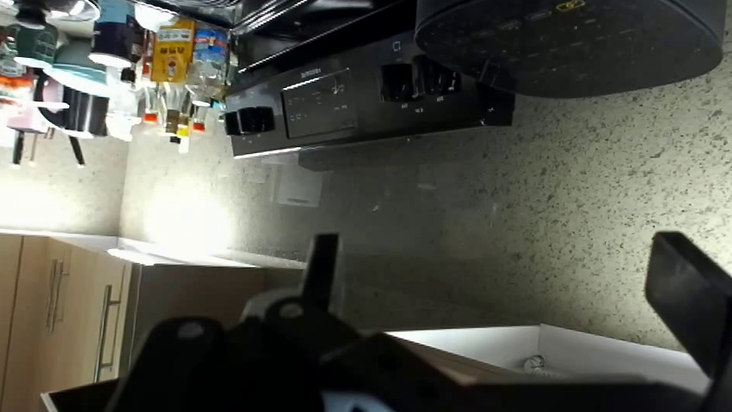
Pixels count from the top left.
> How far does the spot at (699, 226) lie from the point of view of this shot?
About 57.0 centimetres.
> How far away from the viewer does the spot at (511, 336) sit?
I'd say 66.7 centimetres.
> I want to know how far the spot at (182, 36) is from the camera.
It's 120.9 centimetres away.
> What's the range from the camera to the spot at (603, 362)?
That's 63.5 centimetres.
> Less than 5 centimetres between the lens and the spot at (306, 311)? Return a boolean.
False
